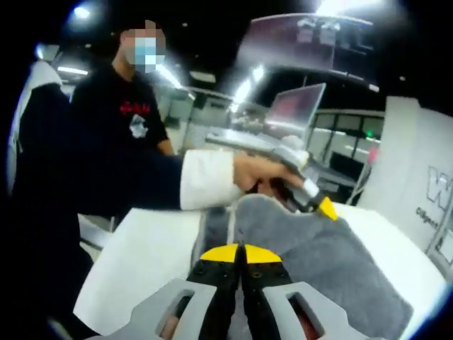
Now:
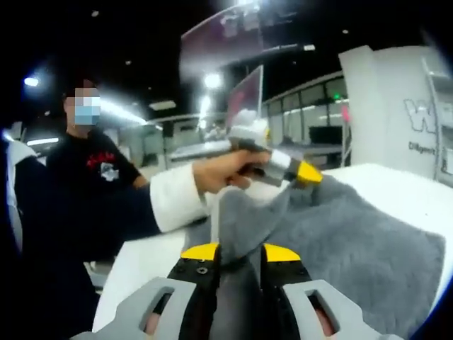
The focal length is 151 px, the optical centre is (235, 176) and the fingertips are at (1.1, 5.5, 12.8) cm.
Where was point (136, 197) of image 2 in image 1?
[167, 166]
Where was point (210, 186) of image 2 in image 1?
[243, 182]
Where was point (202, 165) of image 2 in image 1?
[243, 160]
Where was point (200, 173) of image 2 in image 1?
[238, 166]
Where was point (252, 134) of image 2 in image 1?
[296, 160]
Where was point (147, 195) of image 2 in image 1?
[179, 167]
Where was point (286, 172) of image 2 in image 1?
[310, 201]
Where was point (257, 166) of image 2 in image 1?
[288, 186]
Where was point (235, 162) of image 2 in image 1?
[271, 171]
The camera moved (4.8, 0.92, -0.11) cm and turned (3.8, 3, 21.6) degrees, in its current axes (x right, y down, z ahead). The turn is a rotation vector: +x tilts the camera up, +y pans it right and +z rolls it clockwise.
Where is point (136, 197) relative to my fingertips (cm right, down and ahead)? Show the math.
Match in image 1: (167, 166)
Lens distortion: too large to triangulate
Depth ≈ 21.9 cm
Right of the camera ≈ -17.1 cm
Down from the camera ≈ 3.7 cm
Offset = (right, down, depth) - fingertips = (-17.1, 3.7, 21.9) - (1.1, 5.5, 12.8) = (-18.2, -1.8, 9.1) cm
Between the fingers? no
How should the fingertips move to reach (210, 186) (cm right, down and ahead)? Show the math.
Match in image 1: (243, 182)
Lens distortion: small
With the camera's turn undone = (243, 182) rotated by (-3.8, -3, -21.6) degrees = (239, 190)
Disparity in x = 239 - 210 = 29 px
Pixels from centre = 239 - 235 = 4 px
Depth = (focal length × move right - pixels from centre × move ahead) / disparity = (151 × 4.8 - 4 × (-0.11)) / 29 = (724.8 - (-0.44)) / 29 = 725.24 / 29 = 25.0 cm
Right of the camera = (x - centre x) × depth / focal length = (210 - 235) × 25.0 / 151 = -4.1 cm
Down from the camera = (y - centre y) × depth / focal length = (186 - 176) × 25.0 / 151 = 1.7 cm
Offset = (right, down, depth) - fingertips = (-4.1, 1.7, 25.0) - (1.1, 5.5, 12.8) = (-5.2, -3.8, 12.2) cm
Between the fingers? no
